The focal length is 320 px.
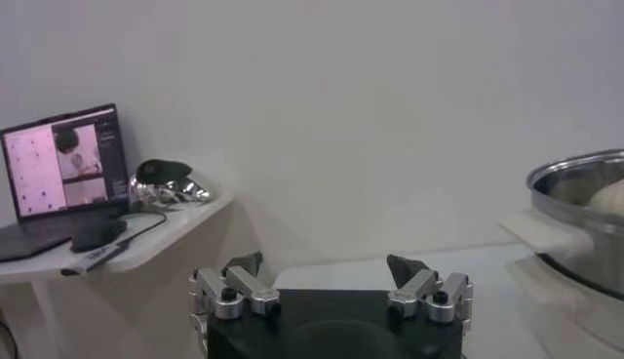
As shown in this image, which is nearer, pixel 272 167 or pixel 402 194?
pixel 402 194

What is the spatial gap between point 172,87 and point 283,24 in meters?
0.301

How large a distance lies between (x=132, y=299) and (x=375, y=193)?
75.7 cm

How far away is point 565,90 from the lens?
596 mm

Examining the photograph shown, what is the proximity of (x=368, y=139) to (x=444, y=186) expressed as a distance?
0.189m

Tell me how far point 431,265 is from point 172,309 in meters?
0.706

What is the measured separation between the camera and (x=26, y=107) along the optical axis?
0.843 meters

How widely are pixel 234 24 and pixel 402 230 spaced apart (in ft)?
1.908

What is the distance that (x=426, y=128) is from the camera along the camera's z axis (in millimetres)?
659

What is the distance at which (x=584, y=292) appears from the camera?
0.292 metres

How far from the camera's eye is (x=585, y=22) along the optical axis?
570mm

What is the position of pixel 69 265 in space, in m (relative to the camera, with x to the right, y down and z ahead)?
(-0.326, 0.113, 0.424)

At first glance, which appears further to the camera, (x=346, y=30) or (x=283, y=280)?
(x=283, y=280)

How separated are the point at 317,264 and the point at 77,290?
745 mm

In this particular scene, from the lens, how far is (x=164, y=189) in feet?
2.304

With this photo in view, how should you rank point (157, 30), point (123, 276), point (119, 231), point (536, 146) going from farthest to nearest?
point (123, 276), point (157, 30), point (536, 146), point (119, 231)

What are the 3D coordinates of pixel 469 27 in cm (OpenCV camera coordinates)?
(29.9, -29.3, 60.9)

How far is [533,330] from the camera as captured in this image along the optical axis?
437mm

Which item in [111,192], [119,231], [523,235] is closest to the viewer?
[523,235]

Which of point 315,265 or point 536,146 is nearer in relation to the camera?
point 536,146

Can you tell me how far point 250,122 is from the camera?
73.1 cm

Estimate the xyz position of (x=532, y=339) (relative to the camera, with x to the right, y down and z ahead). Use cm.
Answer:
(29.4, 21.1, 42.4)

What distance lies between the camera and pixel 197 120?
756mm
